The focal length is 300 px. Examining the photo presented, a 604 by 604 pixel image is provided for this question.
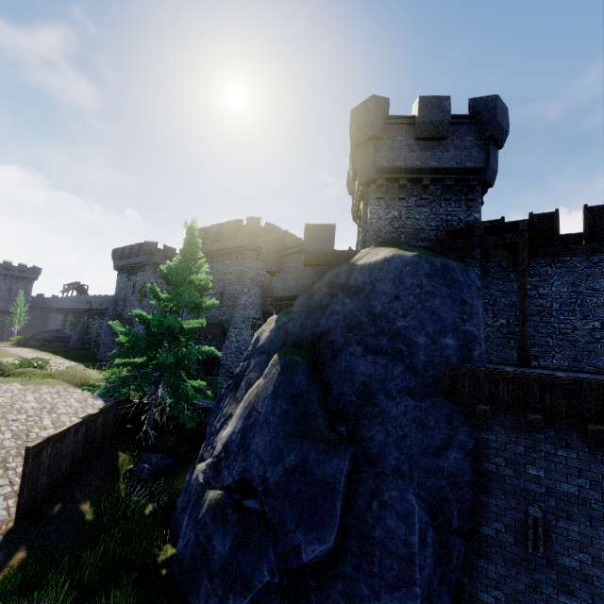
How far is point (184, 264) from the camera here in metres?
14.4

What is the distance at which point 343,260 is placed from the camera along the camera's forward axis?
13.3 m

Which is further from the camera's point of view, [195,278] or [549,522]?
[195,278]

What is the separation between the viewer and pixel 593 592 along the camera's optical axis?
6230 millimetres

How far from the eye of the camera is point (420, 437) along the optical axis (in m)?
7.87

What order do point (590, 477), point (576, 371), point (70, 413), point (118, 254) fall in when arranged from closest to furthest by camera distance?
point (590, 477) → point (576, 371) → point (70, 413) → point (118, 254)

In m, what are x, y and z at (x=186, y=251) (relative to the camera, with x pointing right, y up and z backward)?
(-5.53, 2.41, -14.44)

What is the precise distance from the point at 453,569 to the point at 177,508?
8388 mm

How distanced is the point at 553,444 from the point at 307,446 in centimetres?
575

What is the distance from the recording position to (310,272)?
13.9 m

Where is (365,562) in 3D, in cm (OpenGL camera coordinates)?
(146, -597, -691)

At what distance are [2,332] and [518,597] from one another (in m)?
94.0

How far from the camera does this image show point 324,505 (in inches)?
289

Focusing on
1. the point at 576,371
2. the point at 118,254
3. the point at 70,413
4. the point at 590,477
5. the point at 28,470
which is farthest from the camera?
the point at 118,254

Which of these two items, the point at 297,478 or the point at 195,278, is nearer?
the point at 297,478

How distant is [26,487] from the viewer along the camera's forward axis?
8.00m

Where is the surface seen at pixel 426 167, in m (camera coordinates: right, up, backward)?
(5.52, 5.98, -13.42)

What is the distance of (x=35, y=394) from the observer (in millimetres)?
14609

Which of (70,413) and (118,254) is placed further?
(118,254)

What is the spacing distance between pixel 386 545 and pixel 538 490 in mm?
3702

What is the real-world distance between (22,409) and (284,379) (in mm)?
12264

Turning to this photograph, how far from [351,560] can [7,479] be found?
1030cm

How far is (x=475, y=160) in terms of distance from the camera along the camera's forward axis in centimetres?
1327
